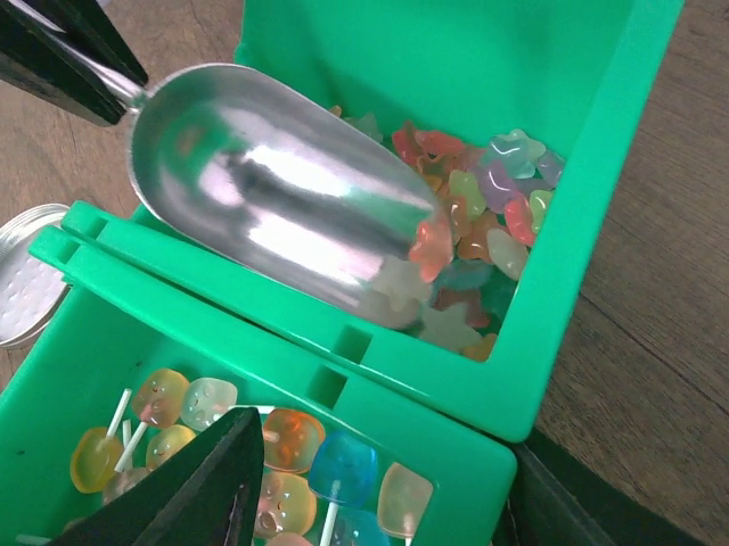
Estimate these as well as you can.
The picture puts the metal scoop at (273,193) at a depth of 0.145 m.
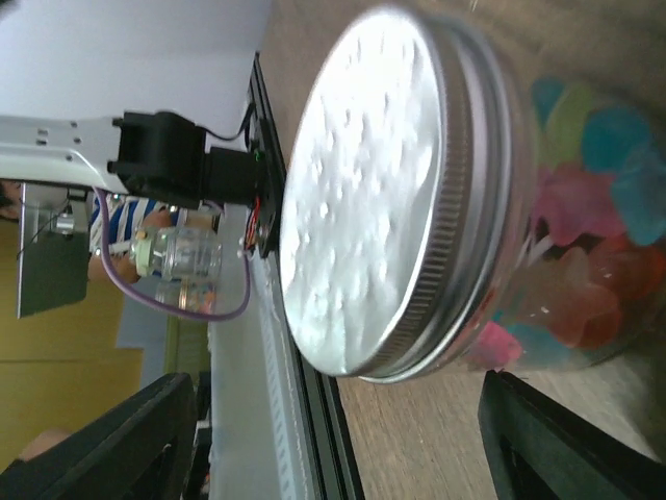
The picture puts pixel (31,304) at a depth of 0.912 m.
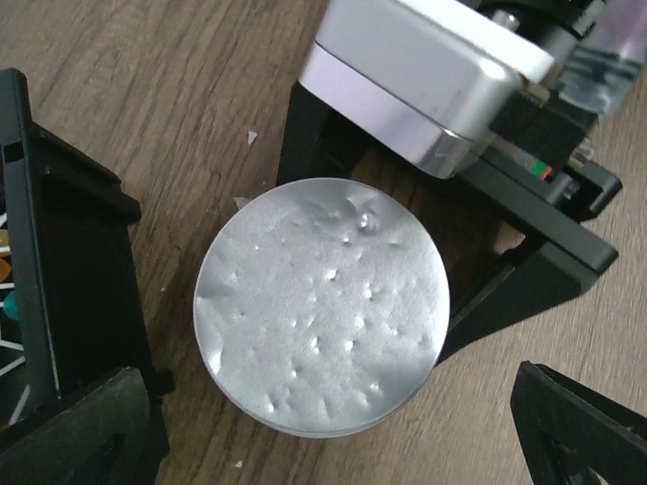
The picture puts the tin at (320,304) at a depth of 0.127 m.
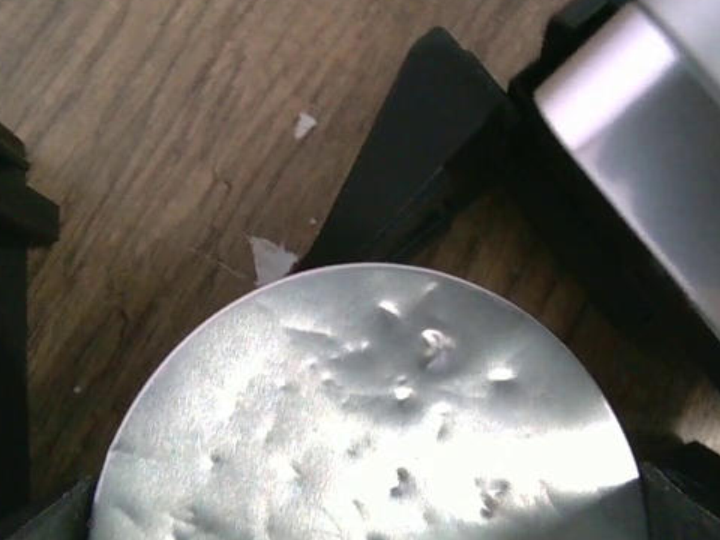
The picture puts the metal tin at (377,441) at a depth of 0.087 m.
